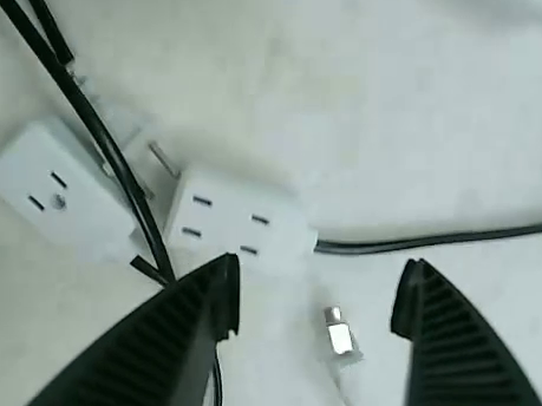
Operator: I wonder if the spot at (152, 234) is further away from the camera than the spot at (474, 377). (Y/N)
Robot: Y
Operator: How far apart, point to point, are the spot at (167, 397) and the spot at (152, 234)? I need it in centimeters. Use a full sentence.
Robot: distance from the spot at (167, 397) to the spot at (152, 234) is roughly 11.2 centimeters
Operator: Kindly provide the distance between the spot at (498, 285) and the spot at (106, 254). I need it in centimeters. Use a full sentence.
Robot: Measured in 3D, the distance from the spot at (498, 285) to the spot at (106, 254) is 16.0 centimeters.
Operator: Can you tell how far the spot at (498, 285) is from the camera? I need it in centimeters. Use a full sentence.
Robot: From the lens, the spot at (498, 285) is about 22.6 centimeters away.
Operator: Range to the spot at (528, 169)? I need it in centimeters. Use a full sentence.
Robot: Relative to the camera, the spot at (528, 169) sits at a depth of 21.2 centimeters.
Operator: Guess how far the spot at (167, 397) is from the lens. I need it in centimeters. Use a full sentence.
Robot: Looking through the camera, the spot at (167, 397) is about 8.7 centimeters away.
Operator: Who's closer to the camera, the spot at (2, 391) or the spot at (106, 254)? Use a full sentence.
Robot: Weighing the spot at (2, 391) against the spot at (106, 254) for camera distance, the nearer is the spot at (106, 254).
Operator: Tell me the distance between the spot at (474, 377) and the spot at (2, 391). I need it in centimeters. Use a full sentence.
Robot: The direct distance between the spot at (474, 377) and the spot at (2, 391) works out to 20.1 centimeters.
